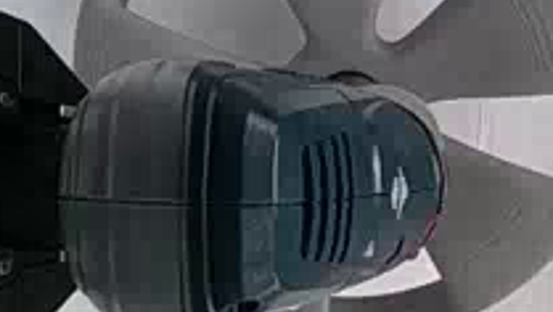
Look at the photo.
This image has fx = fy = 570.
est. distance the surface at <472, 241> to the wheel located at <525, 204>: 1.4 inches
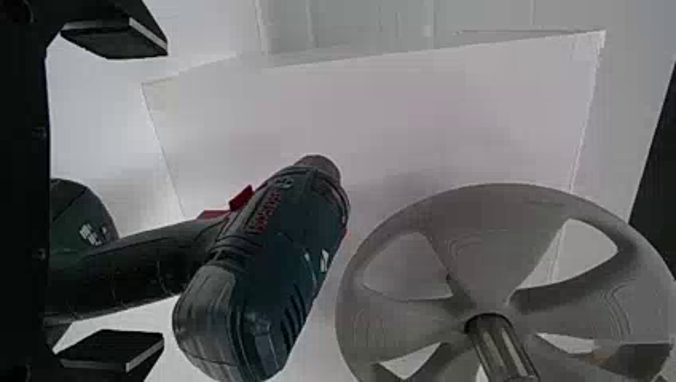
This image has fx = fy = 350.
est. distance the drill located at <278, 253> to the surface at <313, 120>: 8.4 inches
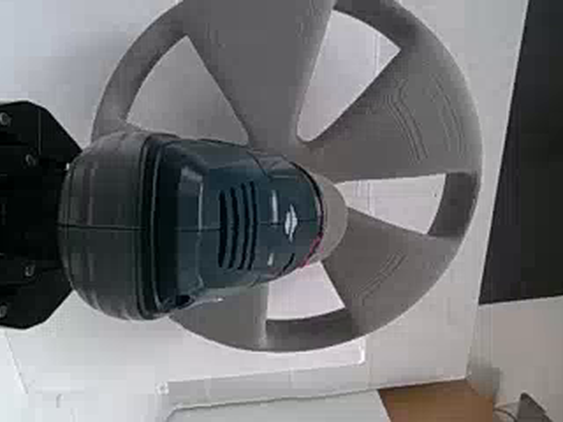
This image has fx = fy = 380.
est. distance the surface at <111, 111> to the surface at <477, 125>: 10.0 inches
